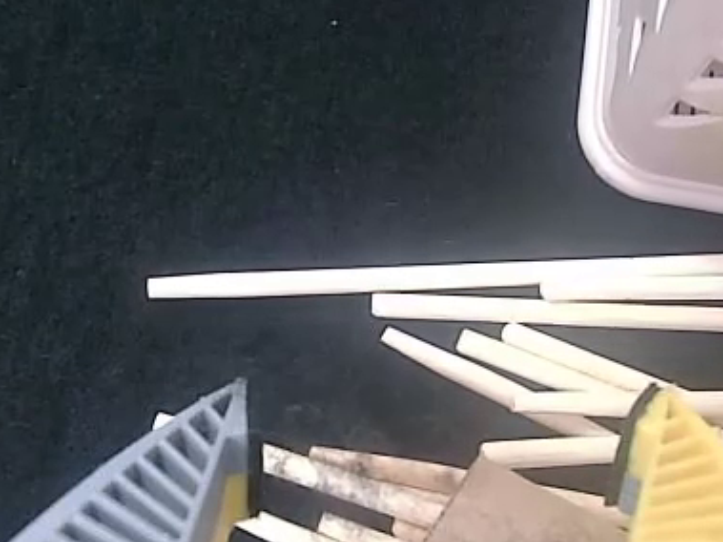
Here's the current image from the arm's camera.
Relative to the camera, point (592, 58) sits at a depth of 0.226 m.
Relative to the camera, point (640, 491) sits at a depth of 0.117 m.
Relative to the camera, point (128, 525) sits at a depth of 0.099 m.
